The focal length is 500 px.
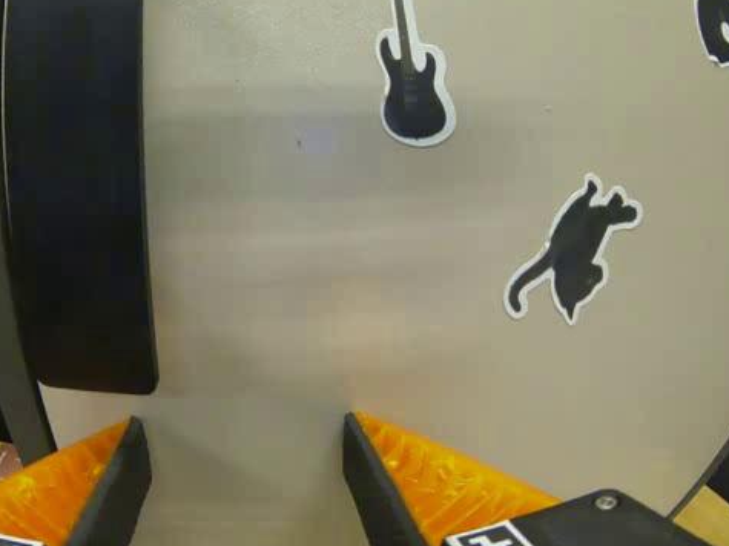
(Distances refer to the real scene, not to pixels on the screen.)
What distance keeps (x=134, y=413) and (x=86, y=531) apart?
69 millimetres

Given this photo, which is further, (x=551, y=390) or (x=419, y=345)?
(x=551, y=390)

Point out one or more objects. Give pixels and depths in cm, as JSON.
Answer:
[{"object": "handle", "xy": [80, 114], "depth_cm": 10.9}, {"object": "door", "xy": [415, 52], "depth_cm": 13.3}]

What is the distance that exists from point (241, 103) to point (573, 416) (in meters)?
0.198

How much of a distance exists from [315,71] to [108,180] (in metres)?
0.070

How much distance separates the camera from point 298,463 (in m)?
0.172

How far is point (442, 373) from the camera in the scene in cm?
17.2

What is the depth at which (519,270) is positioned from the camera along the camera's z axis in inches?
6.52

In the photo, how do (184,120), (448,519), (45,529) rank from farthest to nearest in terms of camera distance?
(184,120), (448,519), (45,529)

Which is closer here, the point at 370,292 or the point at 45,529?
the point at 45,529

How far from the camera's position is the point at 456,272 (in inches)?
6.27

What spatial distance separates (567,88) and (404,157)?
69mm

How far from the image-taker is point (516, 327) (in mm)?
173

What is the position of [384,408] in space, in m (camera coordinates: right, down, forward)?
(0.009, 0.056, 0.171)

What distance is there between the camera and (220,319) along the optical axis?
0.145 metres

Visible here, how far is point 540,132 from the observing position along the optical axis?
151 mm

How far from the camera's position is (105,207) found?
12.0 cm

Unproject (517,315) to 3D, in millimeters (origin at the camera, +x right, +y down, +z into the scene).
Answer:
(56, 19, 172)
